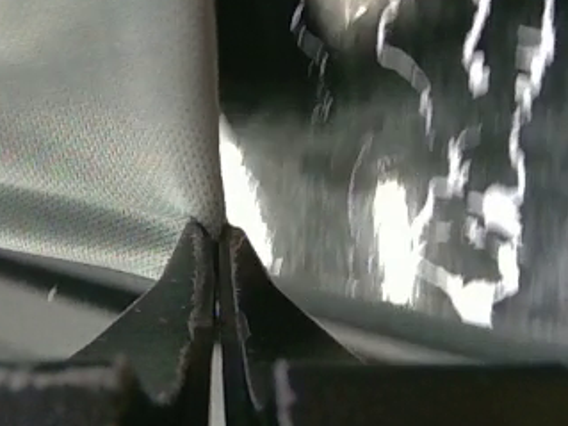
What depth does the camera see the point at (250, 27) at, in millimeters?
144 millimeters
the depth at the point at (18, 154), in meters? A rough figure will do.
0.16 meters
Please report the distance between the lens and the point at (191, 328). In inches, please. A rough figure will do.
4 inches
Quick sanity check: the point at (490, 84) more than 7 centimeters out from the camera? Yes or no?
Yes
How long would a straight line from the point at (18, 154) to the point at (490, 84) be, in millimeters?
109 millimeters
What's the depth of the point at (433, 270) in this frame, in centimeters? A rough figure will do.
17 centimeters
